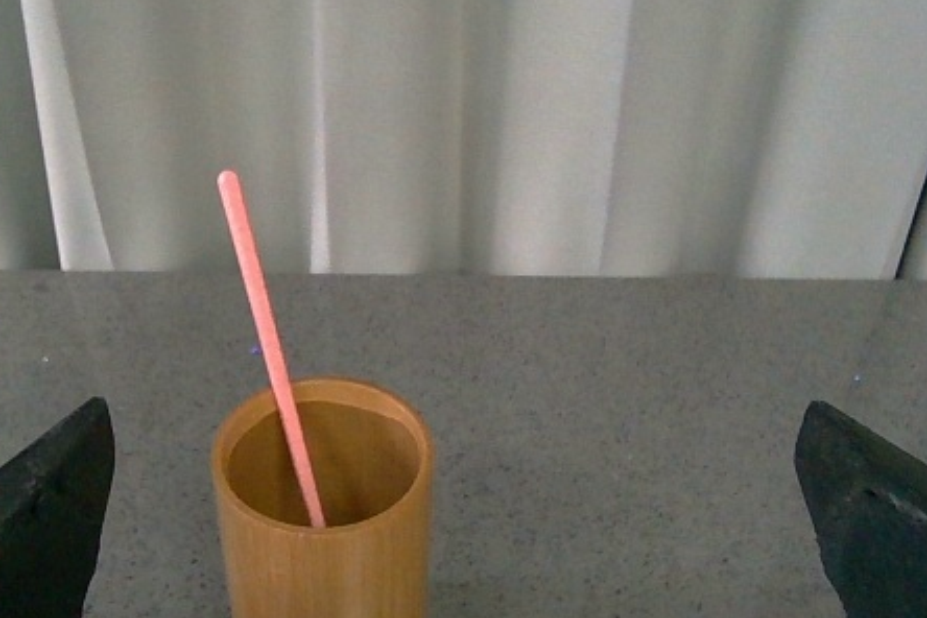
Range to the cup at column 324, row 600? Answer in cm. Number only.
29.0
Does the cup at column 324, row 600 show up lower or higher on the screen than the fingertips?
lower
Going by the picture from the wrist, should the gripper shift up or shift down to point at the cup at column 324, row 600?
down
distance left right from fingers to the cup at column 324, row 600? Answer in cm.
left by 2.4
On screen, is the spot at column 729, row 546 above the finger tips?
no
